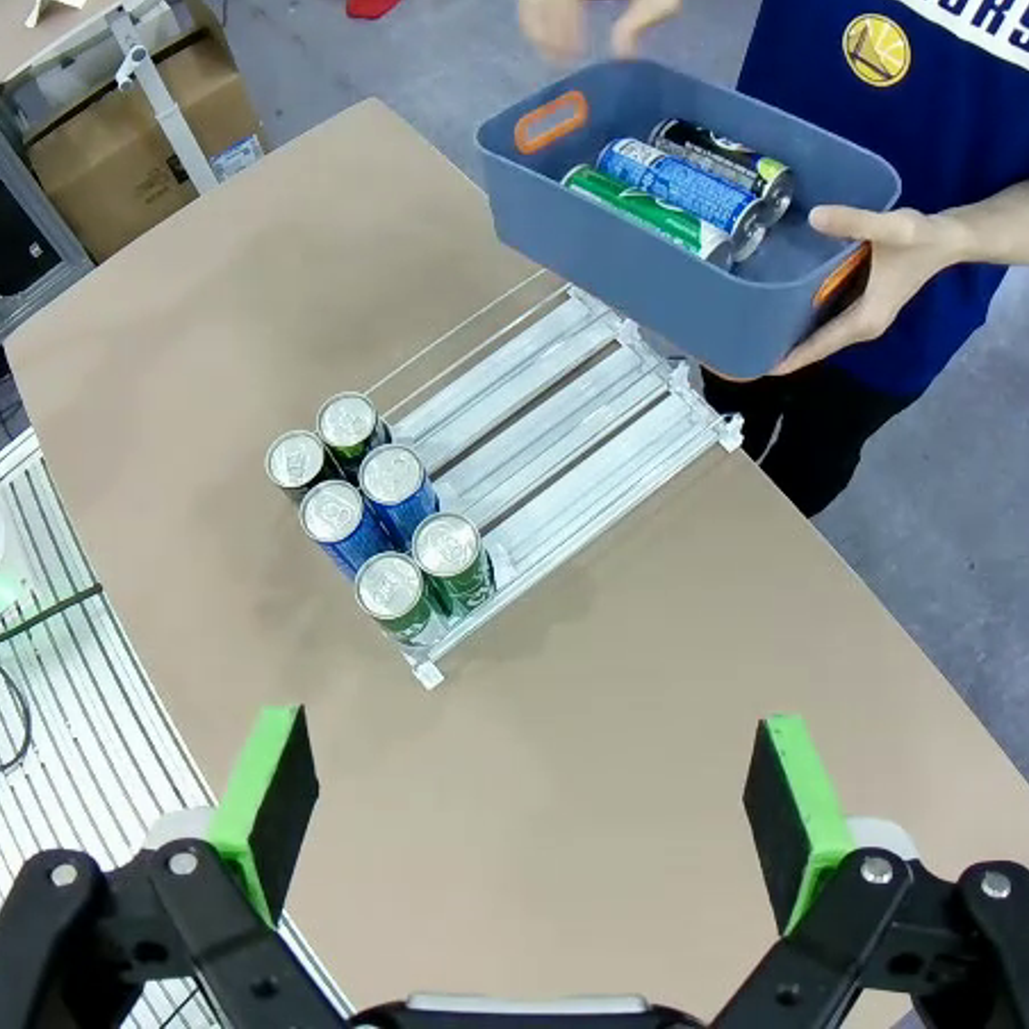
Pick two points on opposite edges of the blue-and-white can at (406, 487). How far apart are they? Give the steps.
Actual size ≈ 5.0 cm
Edge pixels: (373, 509), (427, 475)
Size in the image = √((427 - 373)² + (509 - 475)²) = 64 px
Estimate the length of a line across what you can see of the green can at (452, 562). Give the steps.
Actual size ≈ 4.4 cm
Edge pixels: (430, 574), (482, 548)
Size in the image = √((482 - 430)² + (574 - 548)²) = 58 px
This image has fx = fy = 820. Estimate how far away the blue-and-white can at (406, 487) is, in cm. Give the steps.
Distance from the camera = focal length × actual size / size in the image = 820 × 5.0 / 64 = 64.1 cm
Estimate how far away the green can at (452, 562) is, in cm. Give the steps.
Distance from the camera = focal length × actual size / size in the image = 820 × 4.4 / 58 = 62.2 cm
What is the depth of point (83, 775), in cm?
82.8
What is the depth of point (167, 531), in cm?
78.9
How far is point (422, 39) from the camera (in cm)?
228.8
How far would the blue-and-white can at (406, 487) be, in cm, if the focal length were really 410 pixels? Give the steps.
Distance from the camera = focal length × actual size / size in the image = 410 × 5.0 / 64 = 32.0 cm
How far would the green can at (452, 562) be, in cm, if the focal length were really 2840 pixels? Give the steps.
Distance from the camera = focal length × actual size / size in the image = 2840 × 4.4 / 58 = 215.4 cm
